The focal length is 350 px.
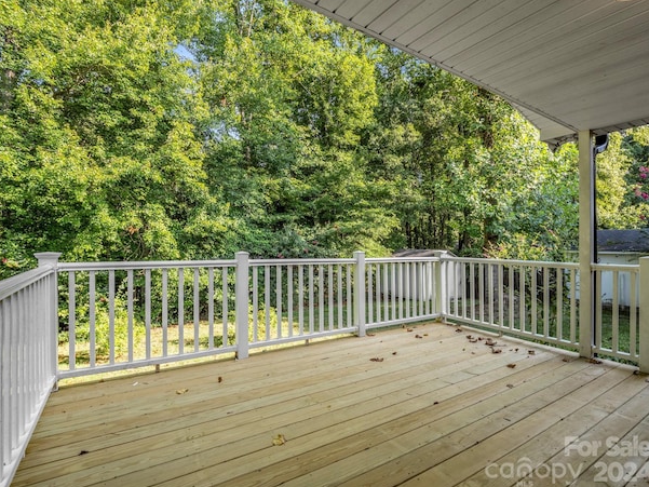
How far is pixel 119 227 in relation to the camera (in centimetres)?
612

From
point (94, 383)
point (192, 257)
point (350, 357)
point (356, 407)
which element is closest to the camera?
point (356, 407)

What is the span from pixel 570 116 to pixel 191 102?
257 inches

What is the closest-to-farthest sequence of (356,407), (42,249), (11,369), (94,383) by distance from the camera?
(11,369) → (356,407) → (94,383) → (42,249)

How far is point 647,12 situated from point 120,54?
7.24 metres

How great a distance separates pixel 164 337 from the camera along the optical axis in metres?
3.18

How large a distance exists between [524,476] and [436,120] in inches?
411

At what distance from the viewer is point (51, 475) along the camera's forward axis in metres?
1.69

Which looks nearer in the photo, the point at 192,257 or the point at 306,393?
the point at 306,393

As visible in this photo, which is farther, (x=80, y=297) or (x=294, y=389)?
(x=80, y=297)

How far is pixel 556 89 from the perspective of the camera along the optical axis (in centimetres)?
276

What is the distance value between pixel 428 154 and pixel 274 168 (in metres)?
5.67

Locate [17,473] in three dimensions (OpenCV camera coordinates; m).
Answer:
(-1.48, 1.11, 1.71)

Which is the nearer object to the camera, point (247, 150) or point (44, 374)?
point (44, 374)

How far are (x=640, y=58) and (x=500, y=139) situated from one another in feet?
23.8

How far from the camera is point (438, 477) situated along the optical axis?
64.9 inches

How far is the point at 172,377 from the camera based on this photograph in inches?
117

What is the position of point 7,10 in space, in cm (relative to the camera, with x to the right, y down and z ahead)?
(-493, -363, 546)

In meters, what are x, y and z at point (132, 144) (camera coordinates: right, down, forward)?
(-3.51, -1.82, 6.40)

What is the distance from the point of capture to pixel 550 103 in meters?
3.03

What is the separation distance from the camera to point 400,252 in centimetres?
999

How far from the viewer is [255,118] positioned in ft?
26.4

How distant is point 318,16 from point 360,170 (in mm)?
4653
